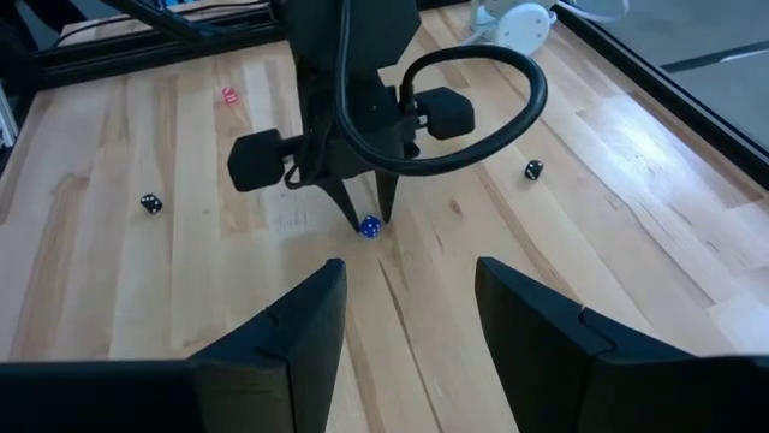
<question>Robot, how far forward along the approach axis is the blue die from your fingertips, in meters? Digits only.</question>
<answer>0.227</answer>
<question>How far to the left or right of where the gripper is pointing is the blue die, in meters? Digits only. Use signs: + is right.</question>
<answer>-0.019</answer>
